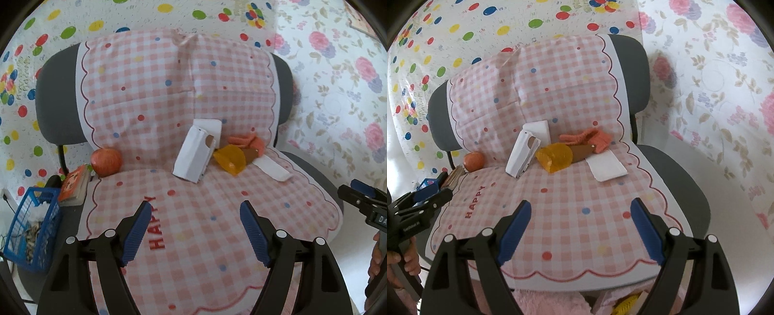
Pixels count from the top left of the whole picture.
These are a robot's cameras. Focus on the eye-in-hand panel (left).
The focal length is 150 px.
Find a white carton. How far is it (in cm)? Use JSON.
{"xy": [196, 155], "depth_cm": 33.4}
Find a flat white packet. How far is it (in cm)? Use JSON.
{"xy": [273, 168], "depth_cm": 38.4}
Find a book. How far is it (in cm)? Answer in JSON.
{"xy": [74, 185], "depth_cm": 24.1}
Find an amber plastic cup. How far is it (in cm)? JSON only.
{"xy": [229, 159], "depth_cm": 35.9}
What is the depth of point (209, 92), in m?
0.339
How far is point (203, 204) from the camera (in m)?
0.268
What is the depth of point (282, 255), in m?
0.053
